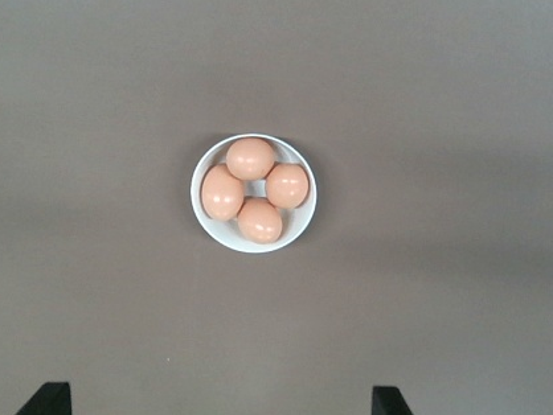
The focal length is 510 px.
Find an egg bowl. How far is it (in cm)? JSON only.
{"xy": [225, 234], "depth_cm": 51.0}
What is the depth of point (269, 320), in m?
0.58
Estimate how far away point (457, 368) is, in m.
0.59
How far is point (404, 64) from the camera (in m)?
0.48
